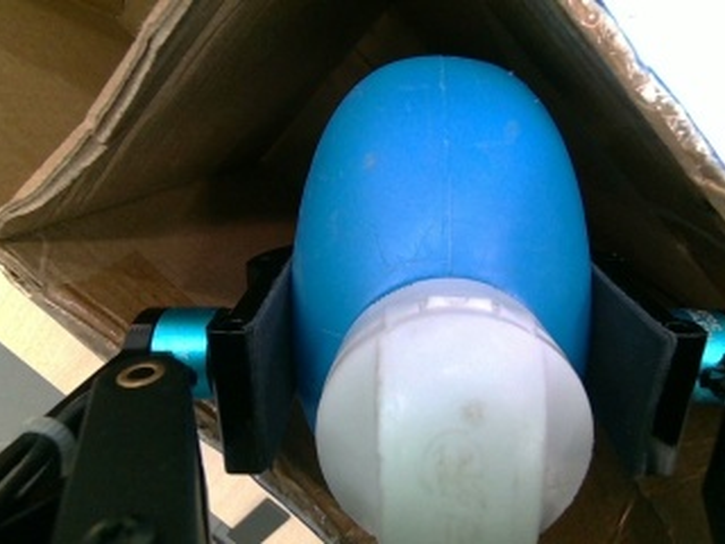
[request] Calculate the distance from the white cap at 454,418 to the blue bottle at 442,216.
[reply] 3.6 cm
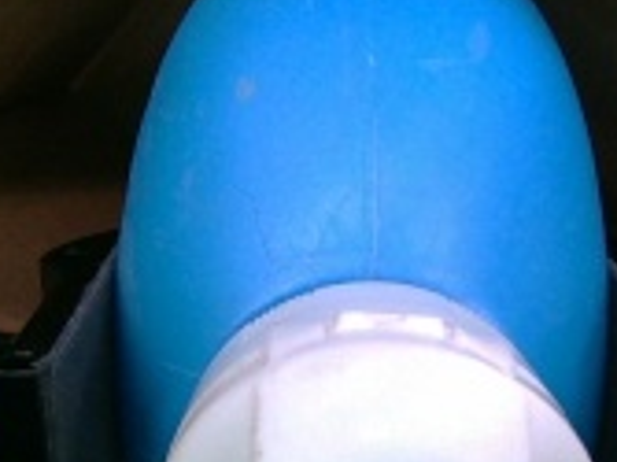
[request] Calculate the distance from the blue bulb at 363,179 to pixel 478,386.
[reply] 2.8 cm
